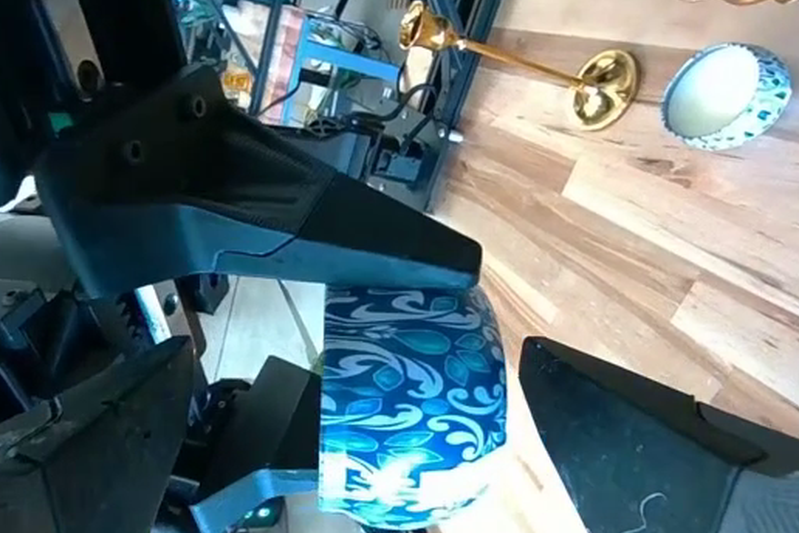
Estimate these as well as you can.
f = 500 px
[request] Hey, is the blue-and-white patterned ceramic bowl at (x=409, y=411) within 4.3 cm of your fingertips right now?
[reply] Yes
